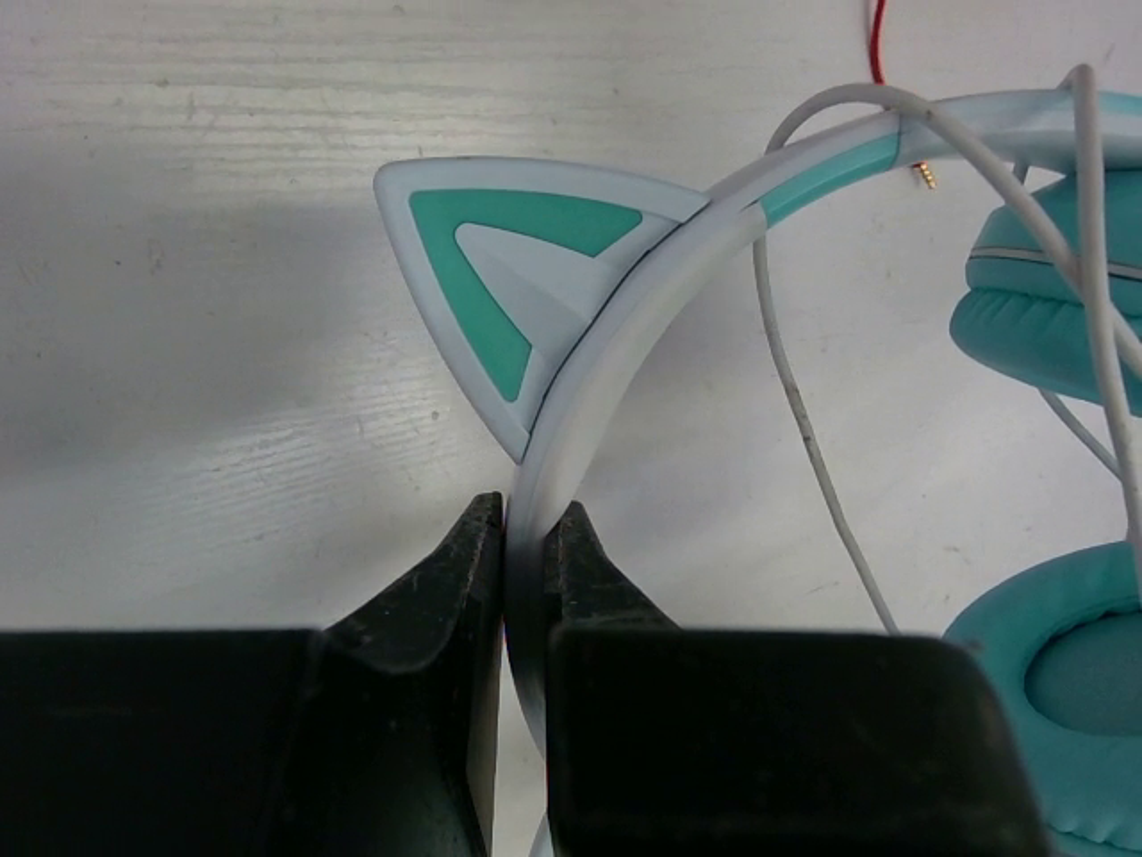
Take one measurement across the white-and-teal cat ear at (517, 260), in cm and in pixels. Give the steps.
Physical span ≈ 4.2 cm
Opposite edges: (387, 166), (595, 317)
Span in the image = √((595 − 387)² + (317 − 166)²) = 257 px
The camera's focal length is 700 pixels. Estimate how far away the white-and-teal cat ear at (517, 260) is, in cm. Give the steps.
Distance from the camera = focal length × physical span / span in the image = 700 × 4.2 / 257 = 11.4 cm
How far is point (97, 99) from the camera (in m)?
0.164
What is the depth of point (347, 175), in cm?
19.6
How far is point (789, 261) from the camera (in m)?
0.290
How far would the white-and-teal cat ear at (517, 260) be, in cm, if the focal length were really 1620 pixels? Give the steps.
Distance from the camera = focal length × physical span / span in the image = 1620 × 4.2 / 257 = 26.5 cm
